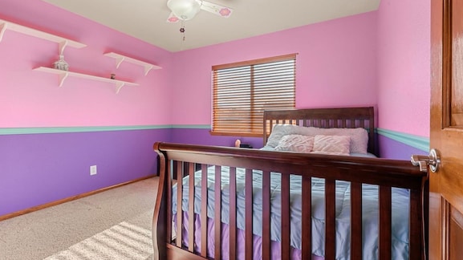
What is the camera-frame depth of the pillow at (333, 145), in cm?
218.6
